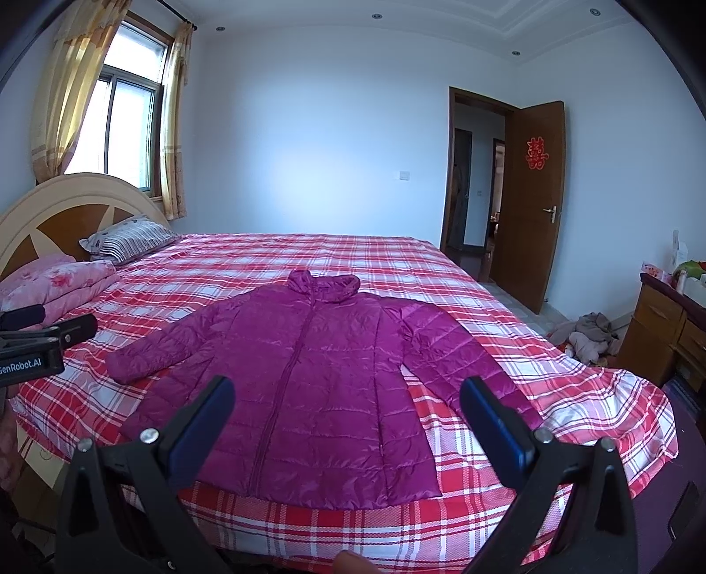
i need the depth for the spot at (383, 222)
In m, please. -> 2.36m
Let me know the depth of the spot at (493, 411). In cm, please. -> 9cm
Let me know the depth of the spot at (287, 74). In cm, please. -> 176cm
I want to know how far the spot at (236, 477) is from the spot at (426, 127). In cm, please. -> 265cm
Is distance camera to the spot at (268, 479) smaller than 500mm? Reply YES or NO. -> YES
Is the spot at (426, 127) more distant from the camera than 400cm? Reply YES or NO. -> NO
